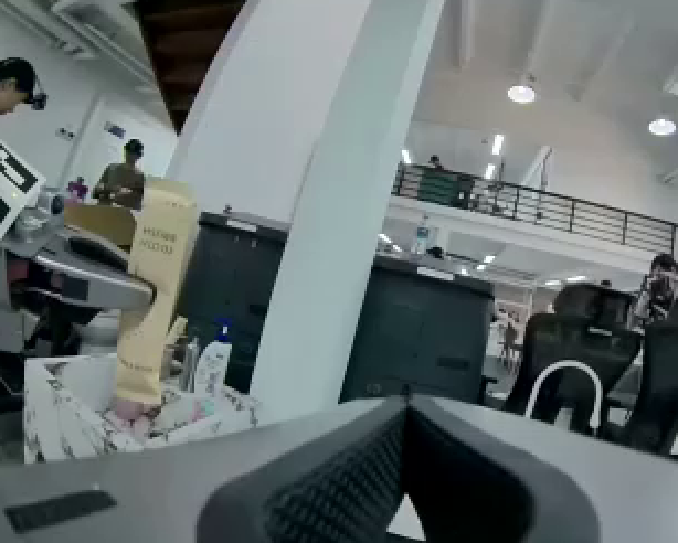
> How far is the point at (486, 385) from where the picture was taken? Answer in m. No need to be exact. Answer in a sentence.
The point at (486, 385) appears at a camera distance of 1.5 m.
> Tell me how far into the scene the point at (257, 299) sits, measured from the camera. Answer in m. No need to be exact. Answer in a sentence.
The photo places the point at (257, 299) at a depth of 1.4 m.
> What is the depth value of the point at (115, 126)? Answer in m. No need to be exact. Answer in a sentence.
Judging by eye, the point at (115, 126) is 3.5 m from the camera.
